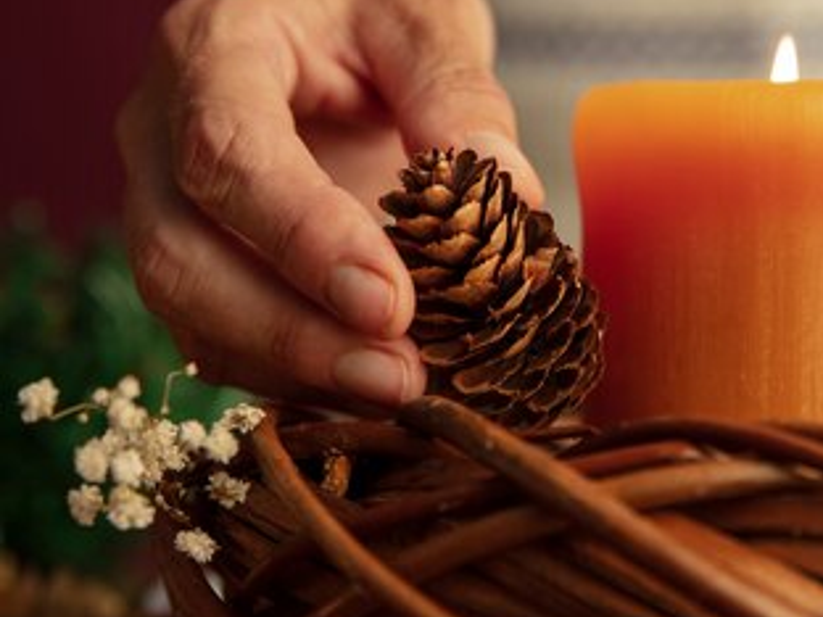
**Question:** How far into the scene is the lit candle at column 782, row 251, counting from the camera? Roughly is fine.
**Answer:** 0.58 m

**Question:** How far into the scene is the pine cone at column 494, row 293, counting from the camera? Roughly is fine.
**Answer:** 0.57 m

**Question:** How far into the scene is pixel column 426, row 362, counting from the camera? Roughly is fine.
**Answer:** 0.58 m

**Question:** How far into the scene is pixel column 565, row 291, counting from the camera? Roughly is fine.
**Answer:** 0.57 m

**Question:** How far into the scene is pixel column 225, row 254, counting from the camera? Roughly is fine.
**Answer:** 0.62 m

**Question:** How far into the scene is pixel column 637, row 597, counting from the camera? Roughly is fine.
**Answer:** 0.51 m

